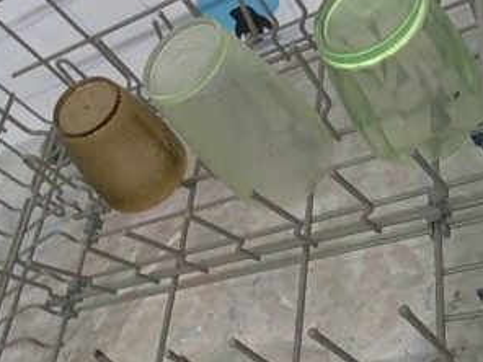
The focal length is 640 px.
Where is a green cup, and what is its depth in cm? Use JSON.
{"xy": [395, 46], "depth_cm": 32.0}
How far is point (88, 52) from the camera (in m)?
0.669
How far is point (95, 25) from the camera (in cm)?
65.6
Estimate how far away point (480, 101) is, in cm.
37.0
